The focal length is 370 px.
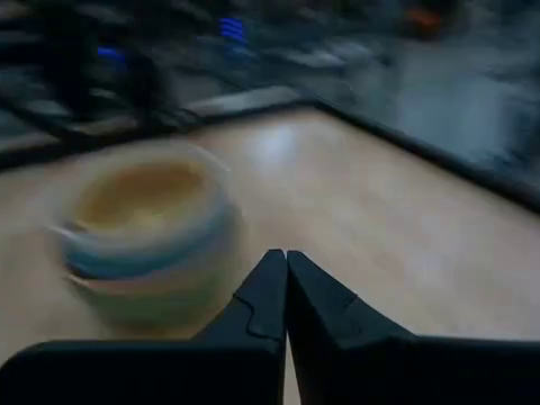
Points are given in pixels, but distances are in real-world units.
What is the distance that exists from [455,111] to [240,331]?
2848 mm

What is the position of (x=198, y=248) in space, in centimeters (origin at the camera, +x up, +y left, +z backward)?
(-3.7, 5.8, -29.2)

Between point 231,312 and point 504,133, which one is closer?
point 231,312

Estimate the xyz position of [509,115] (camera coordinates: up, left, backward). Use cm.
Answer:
(55.7, -152.2, -244.2)

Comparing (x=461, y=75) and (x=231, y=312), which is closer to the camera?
(x=231, y=312)

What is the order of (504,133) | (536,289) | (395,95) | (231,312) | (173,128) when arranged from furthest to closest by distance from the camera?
(395,95) → (504,133) → (173,128) → (536,289) → (231,312)

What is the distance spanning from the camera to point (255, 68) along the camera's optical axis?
92.30 inches

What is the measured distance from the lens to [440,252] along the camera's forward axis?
1.297ft

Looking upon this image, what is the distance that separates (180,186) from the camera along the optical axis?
33.8cm

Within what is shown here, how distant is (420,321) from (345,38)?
2443mm

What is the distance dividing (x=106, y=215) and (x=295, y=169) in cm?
32.3

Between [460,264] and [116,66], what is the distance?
0.616m

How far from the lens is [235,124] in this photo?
79.8 cm

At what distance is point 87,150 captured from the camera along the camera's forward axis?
27.17 inches

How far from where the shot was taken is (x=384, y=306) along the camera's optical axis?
33.4 centimetres

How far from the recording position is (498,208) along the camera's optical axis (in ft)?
1.514

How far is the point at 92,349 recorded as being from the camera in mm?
35

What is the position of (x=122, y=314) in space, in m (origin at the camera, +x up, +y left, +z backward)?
(-0.087, 0.115, -0.276)

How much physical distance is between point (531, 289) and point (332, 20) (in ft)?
7.728

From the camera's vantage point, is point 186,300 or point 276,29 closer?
point 186,300

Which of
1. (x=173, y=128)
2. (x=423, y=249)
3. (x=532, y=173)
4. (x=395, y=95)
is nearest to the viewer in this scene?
(x=423, y=249)

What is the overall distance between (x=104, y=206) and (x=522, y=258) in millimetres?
416

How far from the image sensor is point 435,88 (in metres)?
3.036
